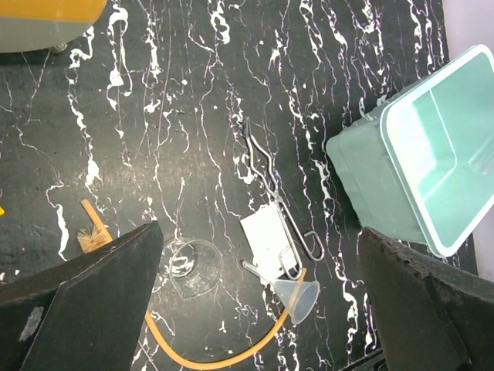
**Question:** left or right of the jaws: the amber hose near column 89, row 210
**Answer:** left

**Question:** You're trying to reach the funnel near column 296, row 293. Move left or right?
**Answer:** right

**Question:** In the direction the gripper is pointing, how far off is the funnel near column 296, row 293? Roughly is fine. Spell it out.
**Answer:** nine centimetres

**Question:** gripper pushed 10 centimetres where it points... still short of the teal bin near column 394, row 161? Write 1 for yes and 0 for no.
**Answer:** 1

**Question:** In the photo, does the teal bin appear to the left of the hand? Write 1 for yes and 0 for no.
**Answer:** 0

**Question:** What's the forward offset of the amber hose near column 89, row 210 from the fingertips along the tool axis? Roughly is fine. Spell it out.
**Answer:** thirteen centimetres

